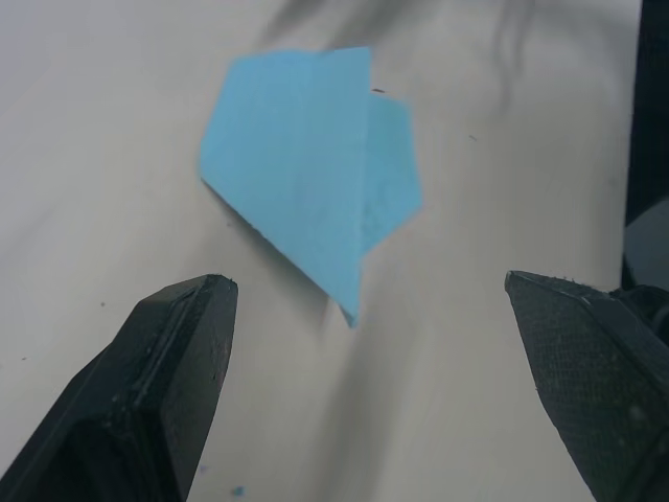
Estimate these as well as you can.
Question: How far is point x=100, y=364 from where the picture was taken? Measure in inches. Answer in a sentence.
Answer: The distance between the lens and point x=100, y=364 is 2.4 in.

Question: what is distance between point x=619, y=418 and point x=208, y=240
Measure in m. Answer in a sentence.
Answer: The actual distance between point x=619, y=418 and point x=208, y=240 is close to 0.154 m.

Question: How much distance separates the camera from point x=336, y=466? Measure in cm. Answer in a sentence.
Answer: From the lens, point x=336, y=466 is about 14.2 cm away.

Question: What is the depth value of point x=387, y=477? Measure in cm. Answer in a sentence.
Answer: Point x=387, y=477 sits 14.4 cm from the camera.

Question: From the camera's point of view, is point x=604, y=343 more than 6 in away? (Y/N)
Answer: N

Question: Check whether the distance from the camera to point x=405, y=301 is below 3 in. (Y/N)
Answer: N

